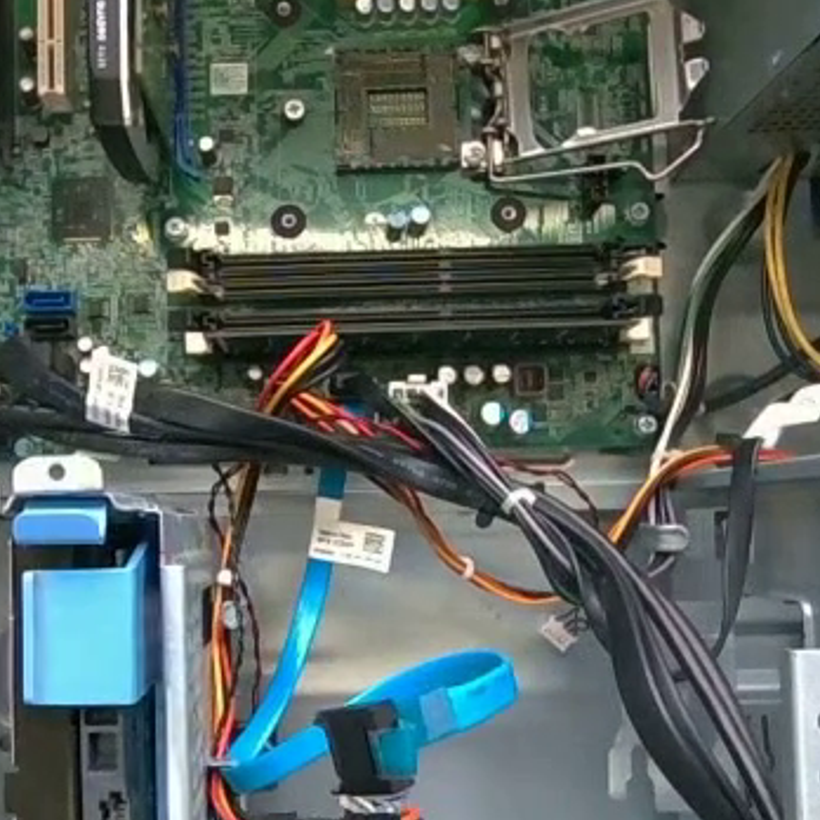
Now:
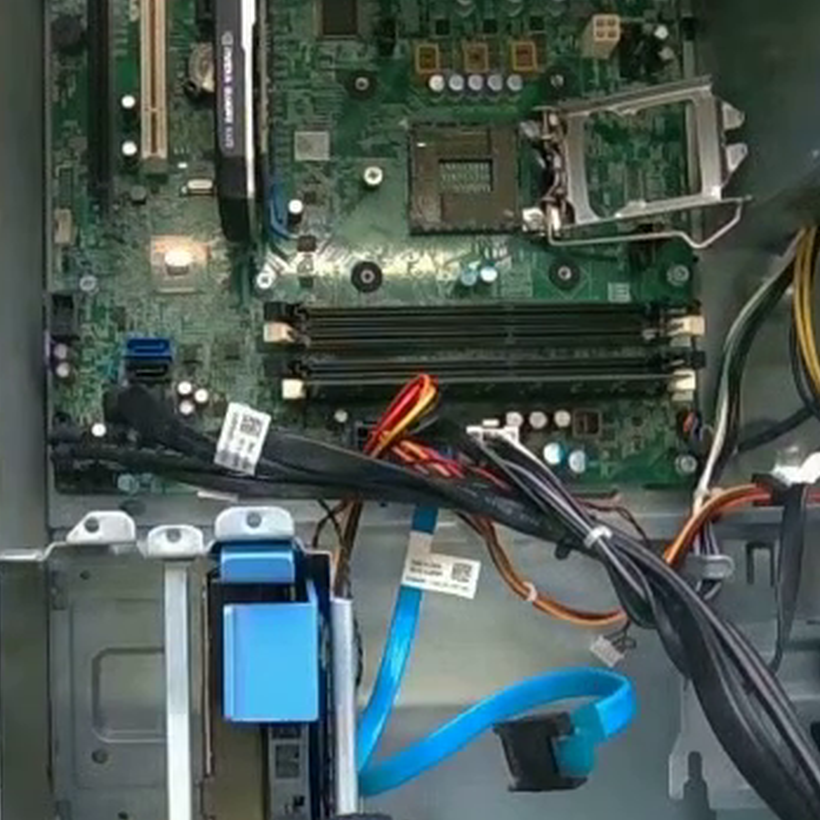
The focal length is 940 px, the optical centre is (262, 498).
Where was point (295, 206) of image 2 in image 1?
[206, 143]
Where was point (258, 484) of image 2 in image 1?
[140, 444]
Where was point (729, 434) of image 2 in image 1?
[693, 390]
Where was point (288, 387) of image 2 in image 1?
[191, 341]
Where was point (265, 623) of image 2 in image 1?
[71, 591]
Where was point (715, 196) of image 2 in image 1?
[673, 119]
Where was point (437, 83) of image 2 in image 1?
[364, 5]
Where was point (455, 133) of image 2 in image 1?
[386, 60]
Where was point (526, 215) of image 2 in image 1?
[465, 149]
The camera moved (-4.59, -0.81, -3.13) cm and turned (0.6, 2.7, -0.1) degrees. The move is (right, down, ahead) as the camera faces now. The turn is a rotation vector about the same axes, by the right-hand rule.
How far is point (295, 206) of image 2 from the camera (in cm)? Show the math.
In image 1: (206, 143)
Lens distortion: small
With the camera's turn undone = (206, 143) rotated by (-0.6, -2.7, 0.1) degrees = (162, 153)
Parallax in x = 162 - 295 = -133 px
Pixels from centre = 162 - 262 = -100 px
Depth = (focal length * move right - pixels from centre * move ahead) / parallax = (940 * (-4.59) - (-100) * (-3.13)) / (-133) = (-4314.6 - 313) / (-133) = -4627.6 / (-133) = 34.8 cm
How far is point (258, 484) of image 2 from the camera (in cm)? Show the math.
In image 1: (140, 444)
Lens distortion: small
With the camera's turn undone = (140, 444) rotated by (-0.6, -2.7, 0.1) degrees = (95, 453)
Parallax in x = 95 - 258 = -163 px
Pixels from centre = 95 - 262 = -167 px
Depth = (focal length * move right - pixels from centre * move ahead) / parallax = (940 * (-4.59) - (-167) * (-3.13)) / (-163) = (-4314.6 - 522.71) / (-163) = -4837.31 / (-163) = 29.7 cm
